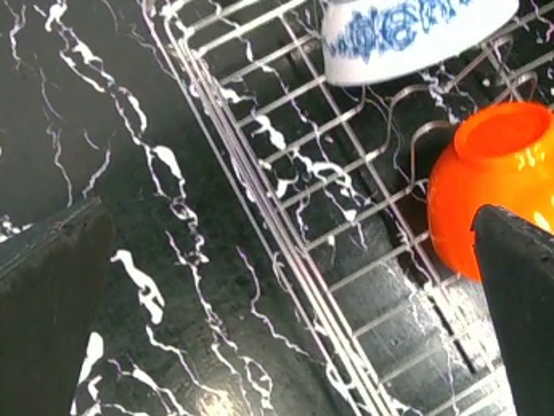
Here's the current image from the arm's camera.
Prompt: Along the gripper's pointing direction, how far is the fingertip plane from the white-blue bowl at column 416, row 2? Use mm. Leave out the unit.
Response: 177

Prompt: Along the gripper's pointing direction, how far is the fingertip plane from the orange-red bowl at column 519, row 158? Use mm. Leave out the unit.
Response: 109

Prompt: Estimate how far the white-blue bowl at column 416, row 2 sits to the left or right of the gripper tips. Use mm. Leave out the unit. Count right as positive.
Response: 59

Prompt: How far should you strafe to line up with the orange-red bowl at column 519, row 158? Use mm. Leave out the unit. Count right as positive.
Response: 108

